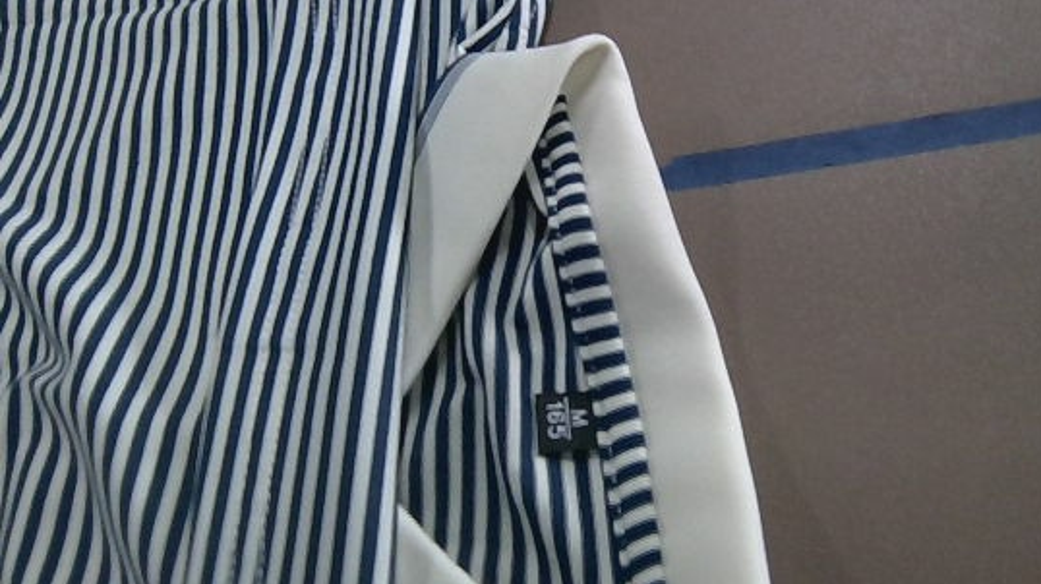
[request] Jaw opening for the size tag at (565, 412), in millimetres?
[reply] 12 millimetres
